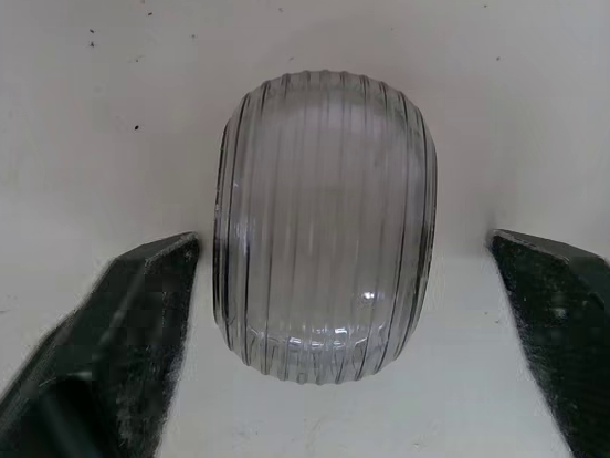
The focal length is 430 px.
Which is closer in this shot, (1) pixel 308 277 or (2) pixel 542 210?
(1) pixel 308 277

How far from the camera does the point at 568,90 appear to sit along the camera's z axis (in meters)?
0.102

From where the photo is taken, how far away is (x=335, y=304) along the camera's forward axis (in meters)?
0.082

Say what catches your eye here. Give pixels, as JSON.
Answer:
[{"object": "clear lid", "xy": [326, 177]}]

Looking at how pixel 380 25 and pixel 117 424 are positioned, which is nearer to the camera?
pixel 117 424

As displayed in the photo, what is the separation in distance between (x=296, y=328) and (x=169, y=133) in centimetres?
5.3

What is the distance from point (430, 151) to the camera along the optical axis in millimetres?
89

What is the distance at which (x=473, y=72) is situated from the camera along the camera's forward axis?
0.329 ft

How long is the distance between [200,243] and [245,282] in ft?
0.080

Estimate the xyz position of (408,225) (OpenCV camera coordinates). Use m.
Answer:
(0.020, -0.001, 0.082)

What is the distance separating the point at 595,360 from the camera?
0.066m

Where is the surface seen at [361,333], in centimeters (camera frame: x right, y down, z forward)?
(1.1, 2.0, 8.5)

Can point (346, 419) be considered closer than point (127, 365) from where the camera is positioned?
No

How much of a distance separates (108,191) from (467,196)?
0.278 ft

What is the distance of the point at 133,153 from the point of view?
0.100m

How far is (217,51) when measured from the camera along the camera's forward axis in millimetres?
98

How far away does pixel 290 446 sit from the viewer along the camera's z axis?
11.0cm

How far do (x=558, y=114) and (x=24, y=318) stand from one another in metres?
0.139
